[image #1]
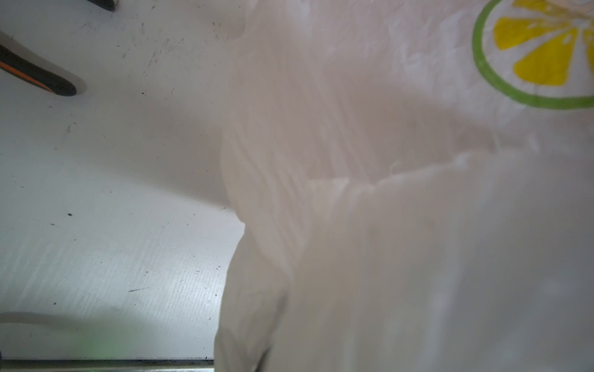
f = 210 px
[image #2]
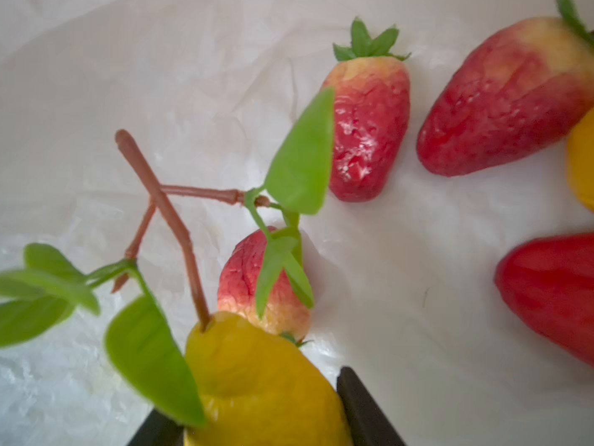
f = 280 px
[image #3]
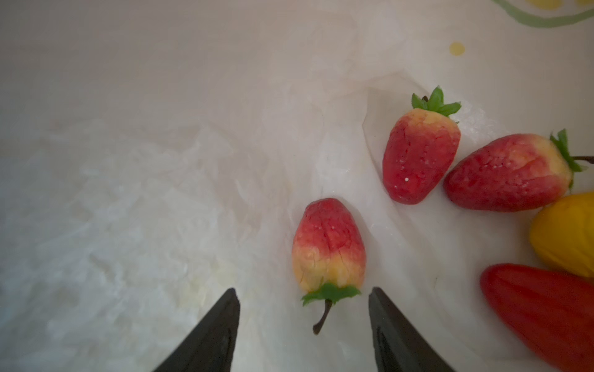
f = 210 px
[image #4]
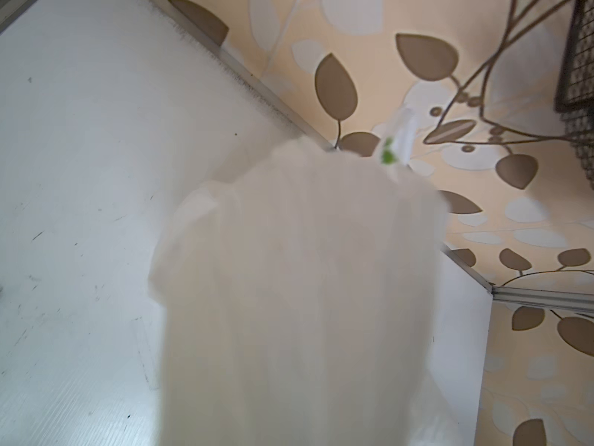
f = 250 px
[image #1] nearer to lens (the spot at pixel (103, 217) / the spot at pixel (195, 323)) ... The spot at pixel (103, 217)
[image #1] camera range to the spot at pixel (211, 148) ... 23 centimetres
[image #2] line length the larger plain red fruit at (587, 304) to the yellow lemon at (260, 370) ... 12 centimetres
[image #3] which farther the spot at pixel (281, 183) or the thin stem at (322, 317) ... The spot at pixel (281, 183)
